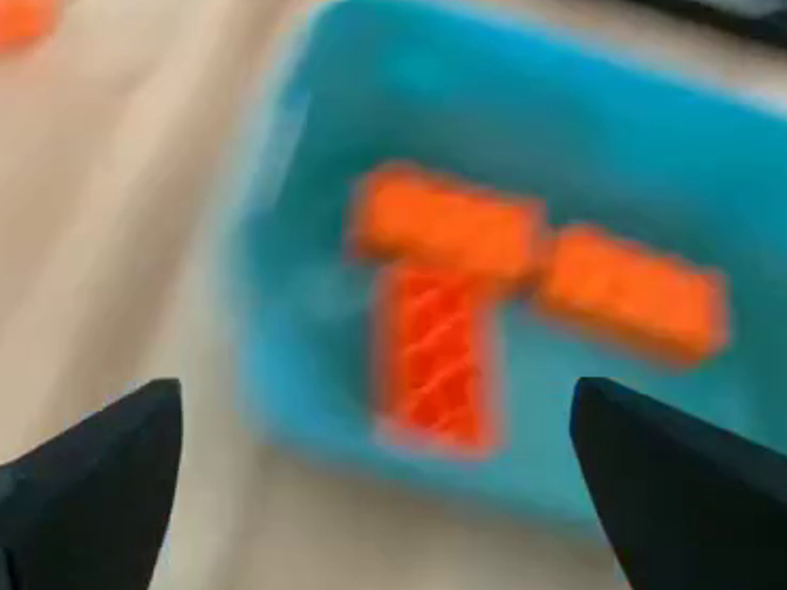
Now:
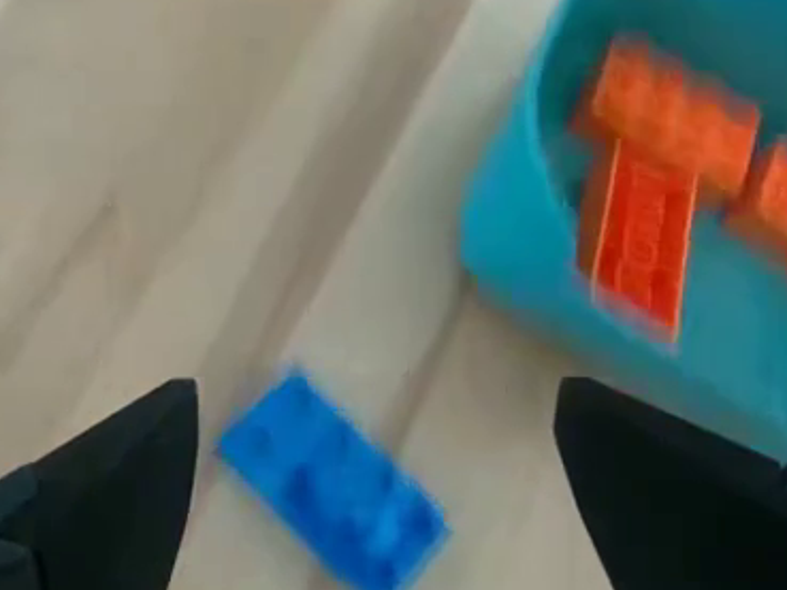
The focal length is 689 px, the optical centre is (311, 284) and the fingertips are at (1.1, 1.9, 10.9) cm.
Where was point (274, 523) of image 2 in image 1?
out of view
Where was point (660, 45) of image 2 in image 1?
[425, 168]
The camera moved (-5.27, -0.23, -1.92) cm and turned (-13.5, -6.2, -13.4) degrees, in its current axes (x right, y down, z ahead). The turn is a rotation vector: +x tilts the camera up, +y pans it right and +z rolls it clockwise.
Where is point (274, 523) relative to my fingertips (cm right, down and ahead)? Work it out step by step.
In image 1: out of view, so can't triangulate
Depth ≈ 19.6 cm
Right of the camera = (x - centre x) · depth / focal length = (274 - 311) · 19.6 / 689 = -1.1 cm
Down from the camera = (y - centre y) · depth / focal length = (523 - 284) · 19.6 / 689 = 6.8 cm
Offset = (right, down, depth) - fingertips = (-1.1, 6.8, 19.6) - (1.1, 1.9, 10.9) = (-2.2, 4.9, 8.7) cm
Between the fingers? no
